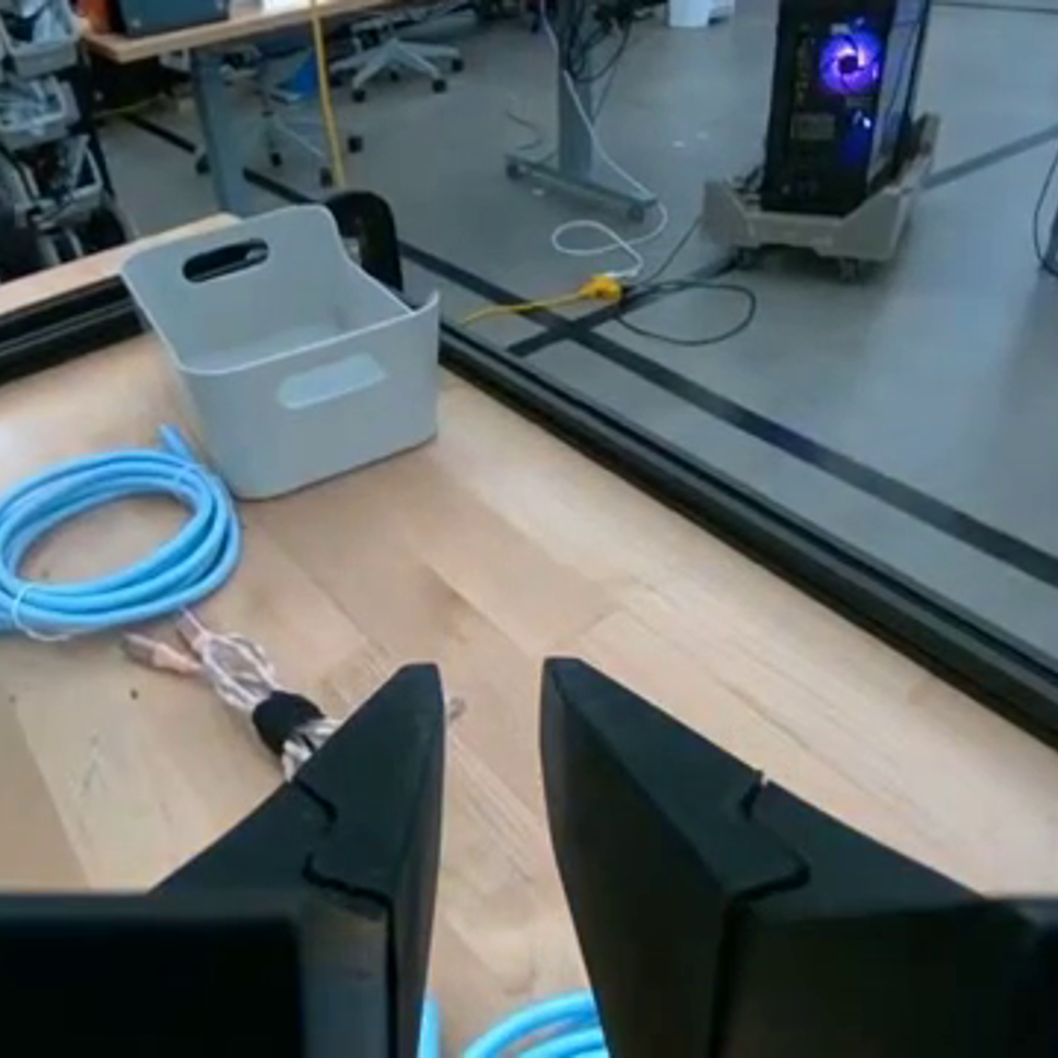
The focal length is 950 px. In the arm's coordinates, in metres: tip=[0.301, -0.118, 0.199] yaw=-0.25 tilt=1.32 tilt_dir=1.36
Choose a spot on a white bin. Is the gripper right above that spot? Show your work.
White bin: pixel (342, 401)
Going straight down, the gripper lands: below the picture
Error right in the picture ≈ -0.058 m
Error up in the picture ≈ 0.347 m
Picture right, in the arm's axes = (cos(yaw), sin(yaw)) = (cos(-0.25), sin(-0.25)) = (0.969, -0.247)
Picture up, in the arm's axes = (-sin(yaw), cos(yaw)) = (0.247, 0.969)
Move = error right · picture right + error up · picture up = -0.058 · (0.969, -0.247) + 0.347 · (0.247, 0.969) = (0.030, 0.351) m
New position = tip + move = (0.301, -0.118) + (0.030, 0.351) = (0.331, 0.233) m
Length of the move = √(0.030² + 0.351²) = 0.352 m
Lined up (within 0.02 m)? 0.352 ≥ 0.02, so no
